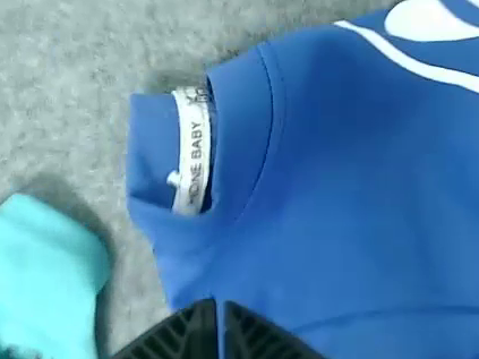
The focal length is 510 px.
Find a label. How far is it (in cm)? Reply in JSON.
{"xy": [191, 178], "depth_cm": 19.3}
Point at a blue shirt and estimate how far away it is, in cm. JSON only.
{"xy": [408, 208], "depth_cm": 19.4}
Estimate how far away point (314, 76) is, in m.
0.196
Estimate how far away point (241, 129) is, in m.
0.193
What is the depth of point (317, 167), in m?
0.202
